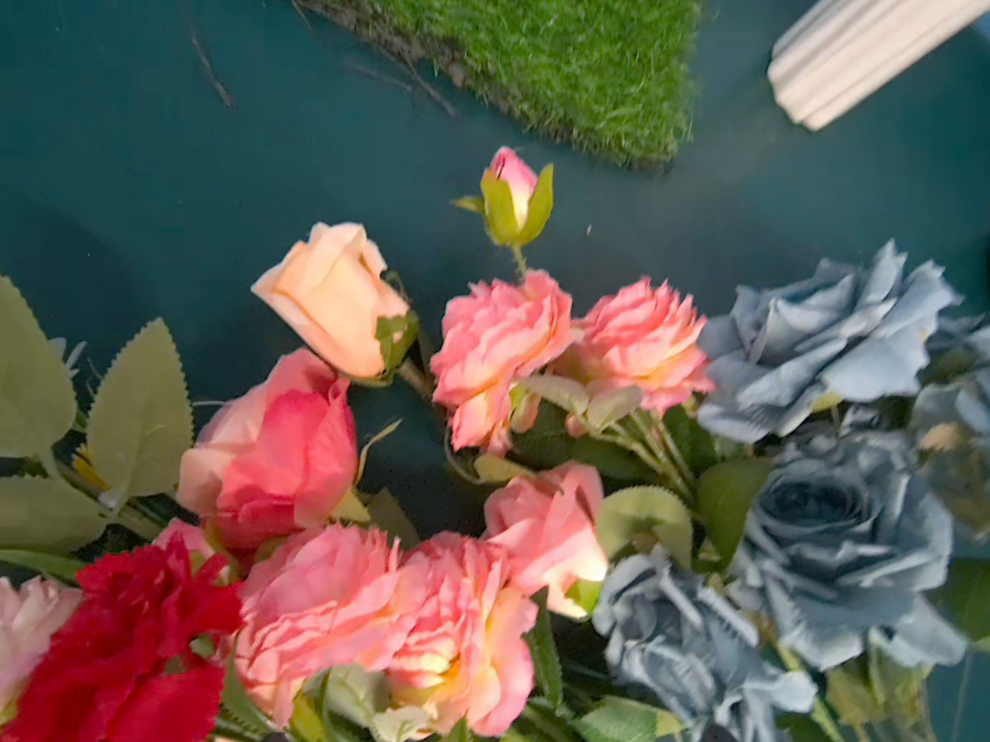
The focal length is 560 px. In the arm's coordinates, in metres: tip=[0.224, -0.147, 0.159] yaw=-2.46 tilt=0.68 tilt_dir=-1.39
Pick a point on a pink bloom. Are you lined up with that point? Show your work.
Pink bloom: pixel (506, 326)
Going straight down, the gripper lands at: (400, 632)
Gap right in the image ≈ 0.037 m
Gap up in the image ≈ 0.092 m
Image right, in the arm's axes = (cos(yaw), sin(yaw)) = (cos(-2.46), sin(-2.46)) = (-0.777, -0.630)
Image up, in the arm's axes = (-sin(yaw), cos(yaw)) = (0.630, -0.777)
Move = gap right × image right + gap up × image up = 0.037 × (-0.777, -0.630) + 0.092 × (0.630, -0.777) = (0.029, -0.095) m
New position = tip + move = (0.224, -0.147) + (0.029, -0.095) = (0.253, -0.242) m
Distance to move = √(0.029² + (-0.095)²) = 0.099 m
Lined up (within 0.02 m)? 0.099 ≥ 0.02, so no
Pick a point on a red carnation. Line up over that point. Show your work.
Red carnation: pixel (124, 693)
Going straight down, the gripper lands at: (400, 632)
Gap right in the image ≈ -0.066 m
Gap up in the image ≈ -0.002 m
Image right, in the arm's axes = (cos(yaw), sin(yaw)) = (cos(-2.46), sin(-2.46)) = (-0.777, -0.630)
Image up, in the arm's axes = (-sin(yaw), cos(yaw)) = (0.630, -0.777)
Move = gap right × image right + gap up × image up = -0.066 × (-0.777, -0.630) + (-0.002) × (0.630, -0.777) = (0.050, 0.043) m
New position = tip + move = (0.224, -0.147) + (0.050, 0.043) = (0.274, -0.104) m
Distance to move = √(0.050² + 0.043²) = 0.066 m
Already lined up (within 0.02 m)? 0.066 ≥ 0.02, so no
